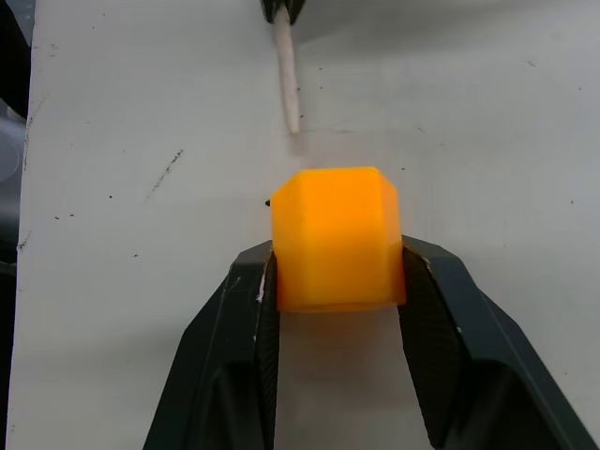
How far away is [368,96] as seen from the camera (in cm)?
11.8

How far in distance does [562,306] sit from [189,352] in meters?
0.097

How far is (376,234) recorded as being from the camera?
0.261 feet

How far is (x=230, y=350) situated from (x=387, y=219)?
44 mm

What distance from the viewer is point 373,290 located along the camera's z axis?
77 mm

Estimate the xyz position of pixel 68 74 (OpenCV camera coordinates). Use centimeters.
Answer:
(-7.7, -4.9, 12.1)

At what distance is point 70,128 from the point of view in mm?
114

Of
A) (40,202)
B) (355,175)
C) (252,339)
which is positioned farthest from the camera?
(40,202)

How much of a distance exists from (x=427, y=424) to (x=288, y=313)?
0.040 meters

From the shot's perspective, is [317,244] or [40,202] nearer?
[317,244]

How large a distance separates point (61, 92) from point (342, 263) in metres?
0.109

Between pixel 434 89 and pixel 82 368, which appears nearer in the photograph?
pixel 82 368

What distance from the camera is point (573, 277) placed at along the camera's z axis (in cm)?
10.1

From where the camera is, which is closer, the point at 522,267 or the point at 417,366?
the point at 417,366

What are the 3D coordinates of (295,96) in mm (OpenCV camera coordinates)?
(-1, -40, 116)

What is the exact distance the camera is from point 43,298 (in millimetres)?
98

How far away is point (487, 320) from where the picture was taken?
0.205 ft

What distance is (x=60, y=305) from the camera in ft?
0.318

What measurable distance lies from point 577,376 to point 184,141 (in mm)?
126

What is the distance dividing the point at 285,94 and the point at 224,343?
0.268 ft

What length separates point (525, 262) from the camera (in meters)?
0.102

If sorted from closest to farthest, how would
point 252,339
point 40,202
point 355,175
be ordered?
point 252,339 < point 355,175 < point 40,202

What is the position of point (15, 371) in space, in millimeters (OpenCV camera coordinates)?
(-72, 38, 92)
